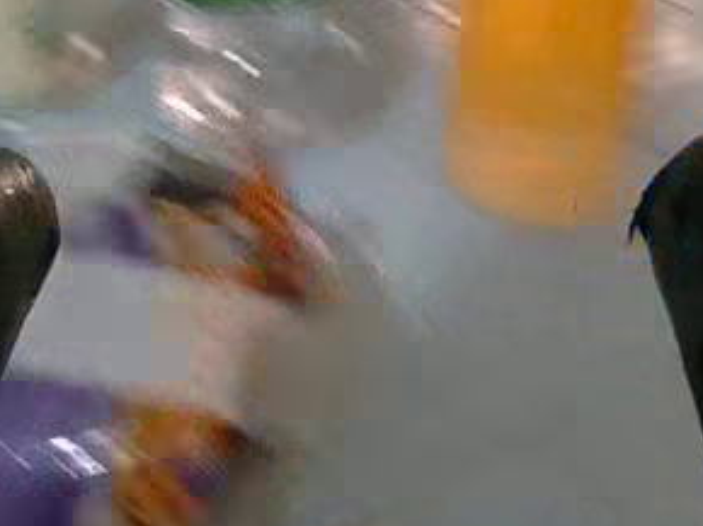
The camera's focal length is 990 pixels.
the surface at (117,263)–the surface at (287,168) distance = 111 mm
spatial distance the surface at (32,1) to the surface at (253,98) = 81 mm
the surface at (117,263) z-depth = 195 mm
